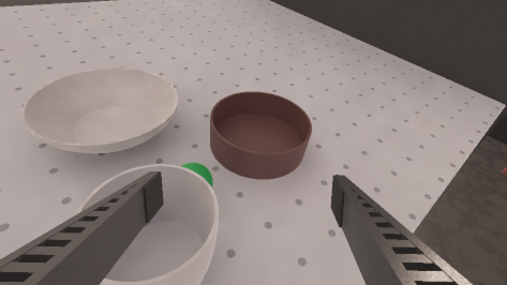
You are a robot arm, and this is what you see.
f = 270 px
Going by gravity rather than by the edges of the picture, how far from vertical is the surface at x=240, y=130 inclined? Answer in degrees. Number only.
90
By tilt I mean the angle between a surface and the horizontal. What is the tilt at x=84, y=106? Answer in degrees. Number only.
38
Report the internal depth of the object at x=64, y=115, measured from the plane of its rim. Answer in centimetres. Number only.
4
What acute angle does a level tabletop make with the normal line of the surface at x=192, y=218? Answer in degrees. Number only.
11
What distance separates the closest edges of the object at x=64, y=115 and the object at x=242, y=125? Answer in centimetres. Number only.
4
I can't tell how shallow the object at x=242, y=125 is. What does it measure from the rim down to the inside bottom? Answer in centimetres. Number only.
4
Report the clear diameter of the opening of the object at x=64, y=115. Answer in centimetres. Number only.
15
